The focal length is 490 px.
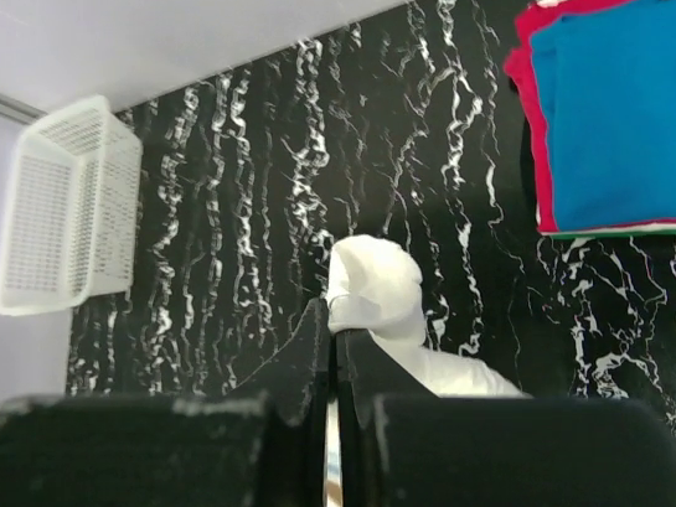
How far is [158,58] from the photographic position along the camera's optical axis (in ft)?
2.534

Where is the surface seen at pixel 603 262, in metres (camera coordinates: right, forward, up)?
(0.271, 0.493, -0.009)

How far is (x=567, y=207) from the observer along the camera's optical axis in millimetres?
408

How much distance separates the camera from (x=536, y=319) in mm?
513

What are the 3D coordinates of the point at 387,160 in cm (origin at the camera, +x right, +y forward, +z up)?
(6.5, 63.3, 12.1)

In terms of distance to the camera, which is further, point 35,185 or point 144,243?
point 35,185

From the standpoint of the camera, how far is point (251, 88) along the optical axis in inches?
30.49

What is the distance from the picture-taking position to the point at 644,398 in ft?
1.493

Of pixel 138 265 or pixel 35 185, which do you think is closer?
pixel 138 265

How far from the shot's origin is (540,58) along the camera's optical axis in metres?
0.461

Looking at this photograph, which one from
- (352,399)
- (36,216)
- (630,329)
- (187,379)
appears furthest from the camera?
(36,216)

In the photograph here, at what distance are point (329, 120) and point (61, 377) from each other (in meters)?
0.652

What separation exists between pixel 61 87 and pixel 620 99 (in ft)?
2.807

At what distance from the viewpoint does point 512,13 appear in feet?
1.935

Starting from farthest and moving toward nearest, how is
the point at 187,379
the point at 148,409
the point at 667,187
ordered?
the point at 187,379, the point at 667,187, the point at 148,409

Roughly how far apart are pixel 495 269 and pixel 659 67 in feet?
0.808

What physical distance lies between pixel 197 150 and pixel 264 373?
77.1 cm

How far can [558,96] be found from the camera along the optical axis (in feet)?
1.401

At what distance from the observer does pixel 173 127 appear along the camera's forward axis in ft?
2.770

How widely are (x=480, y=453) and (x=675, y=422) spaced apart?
52.7 cm

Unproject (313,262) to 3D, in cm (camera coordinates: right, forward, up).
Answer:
(-3.3, 65.7, -1.2)

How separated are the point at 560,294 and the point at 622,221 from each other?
0.447ft

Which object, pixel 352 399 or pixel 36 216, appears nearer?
pixel 352 399
